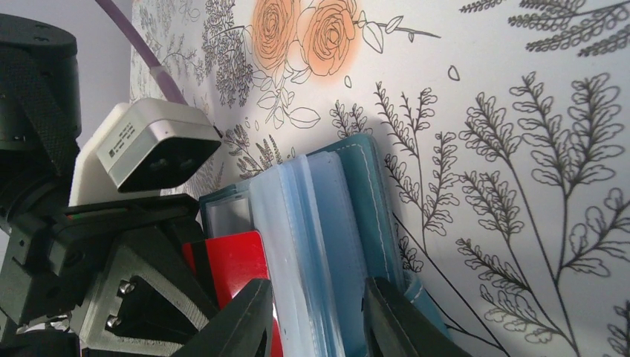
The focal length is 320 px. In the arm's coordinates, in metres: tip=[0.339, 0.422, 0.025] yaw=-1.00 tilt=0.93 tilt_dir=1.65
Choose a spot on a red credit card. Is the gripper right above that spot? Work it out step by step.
Red credit card: pixel (235, 253)
Where the gripper would land: (331, 291)
Error right in the picture ≈ -0.067 m
Error up in the picture ≈ -0.002 m
Picture right, in the arm's axes = (cos(yaw), sin(yaw)) = (cos(-1.00), sin(-1.00)) = (0.540, -0.841)
Picture up, in the arm's axes = (-sin(yaw), cos(yaw)) = (0.841, 0.540)
Move = error right × picture right + error up × picture up = -0.067 × (0.540, -0.841) + (-0.002) × (0.841, 0.540) = (-0.038, 0.055) m
New position = tip + move = (0.339, 0.422) + (-0.038, 0.055) = (0.301, 0.477) m
Distance to move = √((-0.038)² + 0.055²) = 0.067 m
Lined up (within 0.02 m)? 0.067 ≥ 0.02, so no
